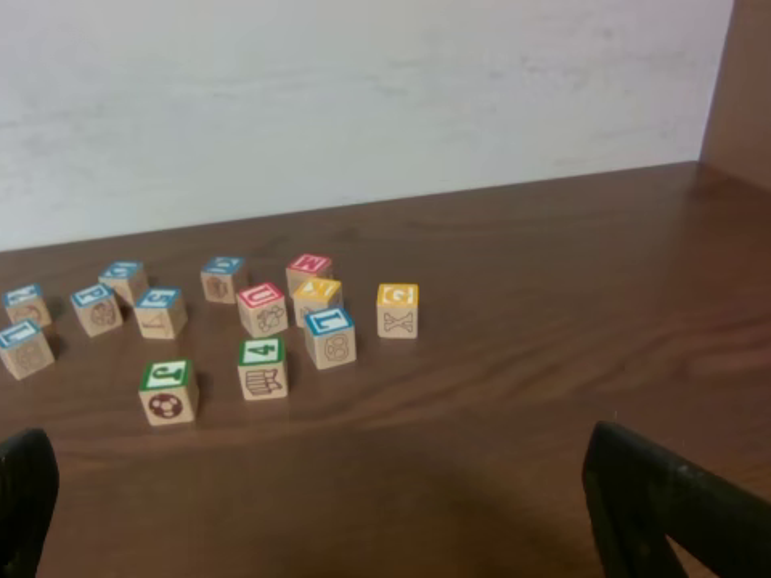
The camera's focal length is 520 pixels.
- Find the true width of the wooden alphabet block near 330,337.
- 0.035 m
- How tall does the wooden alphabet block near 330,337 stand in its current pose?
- 0.032 m
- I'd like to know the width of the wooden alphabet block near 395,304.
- 0.029 m
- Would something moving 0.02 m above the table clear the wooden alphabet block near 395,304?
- No
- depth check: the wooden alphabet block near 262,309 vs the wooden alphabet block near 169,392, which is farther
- The wooden alphabet block near 262,309
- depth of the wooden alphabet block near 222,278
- 0.448 m
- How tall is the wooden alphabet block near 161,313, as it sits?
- 0.032 m
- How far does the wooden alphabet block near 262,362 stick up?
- 0.032 m
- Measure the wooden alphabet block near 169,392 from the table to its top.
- 0.031 m
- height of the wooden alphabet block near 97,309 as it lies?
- 0.032 m
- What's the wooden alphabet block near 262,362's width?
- 0.030 m
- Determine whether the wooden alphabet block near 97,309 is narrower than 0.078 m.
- Yes
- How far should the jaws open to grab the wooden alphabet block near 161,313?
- 0.039 m
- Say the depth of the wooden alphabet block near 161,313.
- 0.411 m
